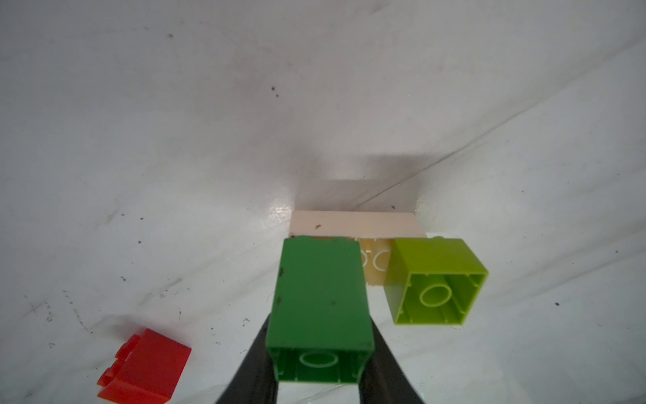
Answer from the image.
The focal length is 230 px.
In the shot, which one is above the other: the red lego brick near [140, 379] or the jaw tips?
the jaw tips
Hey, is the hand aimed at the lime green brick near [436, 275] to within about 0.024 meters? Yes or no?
no
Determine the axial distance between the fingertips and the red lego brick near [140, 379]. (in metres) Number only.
0.022
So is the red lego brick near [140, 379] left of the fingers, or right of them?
left
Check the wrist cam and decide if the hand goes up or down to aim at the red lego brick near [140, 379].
down
